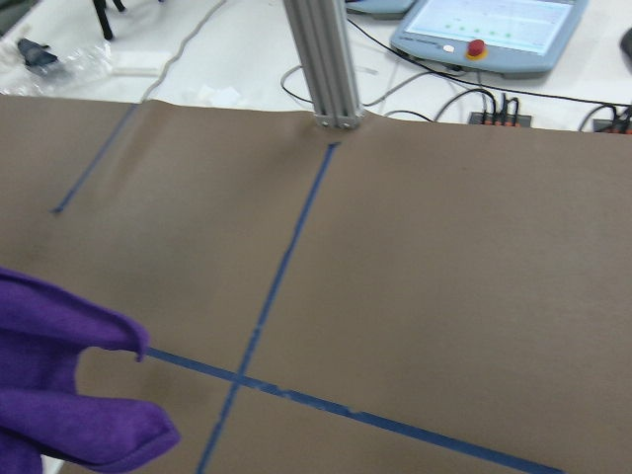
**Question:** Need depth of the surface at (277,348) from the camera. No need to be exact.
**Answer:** Roughly 51 cm.

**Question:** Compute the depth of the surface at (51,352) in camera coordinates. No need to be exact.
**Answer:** Roughly 38 cm.

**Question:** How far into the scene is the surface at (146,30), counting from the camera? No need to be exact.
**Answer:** Roughly 116 cm.

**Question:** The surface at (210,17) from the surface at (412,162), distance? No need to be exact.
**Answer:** Roughly 78 cm.

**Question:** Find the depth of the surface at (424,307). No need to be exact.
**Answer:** Roughly 49 cm.

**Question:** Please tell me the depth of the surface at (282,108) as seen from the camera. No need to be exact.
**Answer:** Roughly 88 cm.

